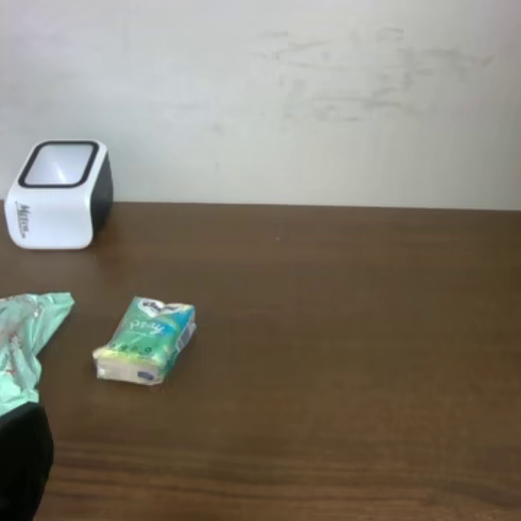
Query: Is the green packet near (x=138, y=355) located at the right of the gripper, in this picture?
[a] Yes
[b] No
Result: [b]
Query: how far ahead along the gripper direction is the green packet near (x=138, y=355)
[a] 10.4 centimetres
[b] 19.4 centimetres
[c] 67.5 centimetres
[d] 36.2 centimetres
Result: [b]
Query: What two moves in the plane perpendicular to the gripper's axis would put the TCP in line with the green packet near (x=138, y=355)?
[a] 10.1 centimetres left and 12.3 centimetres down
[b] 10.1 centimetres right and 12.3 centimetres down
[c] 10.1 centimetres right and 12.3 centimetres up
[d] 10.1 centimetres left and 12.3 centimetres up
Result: [a]
